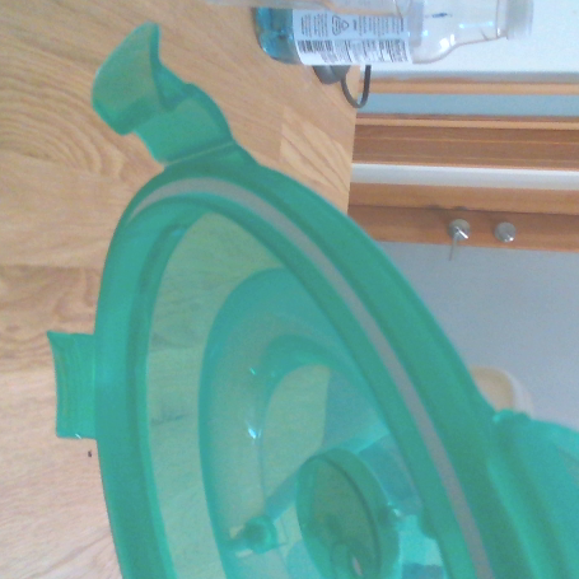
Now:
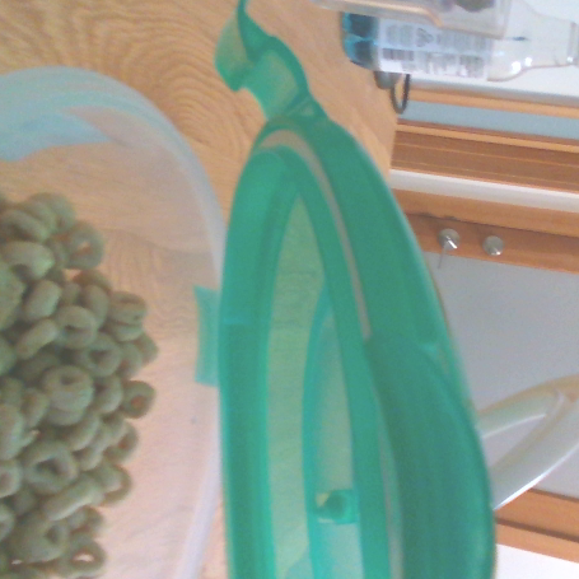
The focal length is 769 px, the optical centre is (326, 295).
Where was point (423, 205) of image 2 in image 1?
[431, 198]
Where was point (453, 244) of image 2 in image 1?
[464, 235]
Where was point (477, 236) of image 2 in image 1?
[489, 223]
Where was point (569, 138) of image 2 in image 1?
[571, 114]
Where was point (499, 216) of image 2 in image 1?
[509, 202]
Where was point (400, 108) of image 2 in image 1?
[359, 102]
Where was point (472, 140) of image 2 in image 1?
[472, 126]
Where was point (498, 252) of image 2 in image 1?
[511, 238]
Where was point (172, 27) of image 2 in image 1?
out of view
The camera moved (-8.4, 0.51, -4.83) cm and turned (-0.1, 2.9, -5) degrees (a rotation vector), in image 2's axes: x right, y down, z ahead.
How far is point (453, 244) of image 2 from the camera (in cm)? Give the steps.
In image 1: (464, 235)
Lens distortion: small
Corrected for the turn = (464, 235) rotated by (0.1, -2.9, 5) degrees = (429, 245)
Shift in x = 429 - 453 = -24 px
Pixels from centre = 429 - 326 = 103 px
Depth = (focal length * move right - pixels from centre * move ahead) / shift = (769 * (-8.4) - 103 * (-4.83)) / (-24) = (-6459.6 - (-497.49)) / (-24) = -5962.11 / (-24) = 248.4 cm
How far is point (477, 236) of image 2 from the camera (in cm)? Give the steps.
In image 1: (489, 223)
Lens distortion: small
Corrected for the turn = (489, 223) rotated by (0.1, -2.9, 5) degrees = (454, 235)
Shift in x = 454 - 477 = -23 px
Pixels from centre = 454 - 326 = 128 px
Depth = (focal length * move right - pixels from centre * move ahead) / shift = (769 * (-8.4) - 128 * (-4.83)) / (-23) = (-6459.6 - (-618.24)) / (-23) = -5841.36 / (-23) = 254.0 cm
